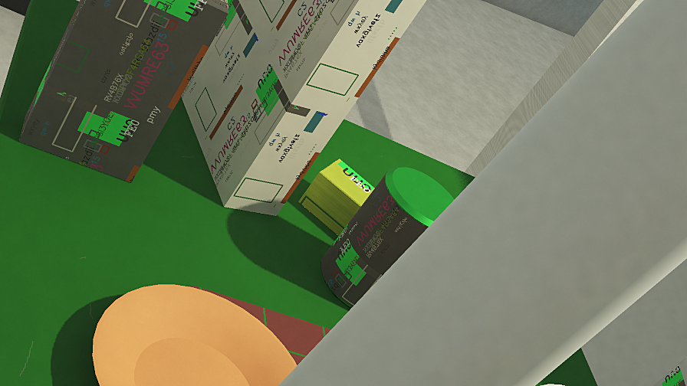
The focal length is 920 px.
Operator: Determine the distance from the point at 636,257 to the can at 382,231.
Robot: 18.8 inches
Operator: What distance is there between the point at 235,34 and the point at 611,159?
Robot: 23.6 inches
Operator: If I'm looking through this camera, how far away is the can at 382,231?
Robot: 28.5 inches
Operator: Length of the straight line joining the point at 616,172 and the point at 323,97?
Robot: 19.6 inches
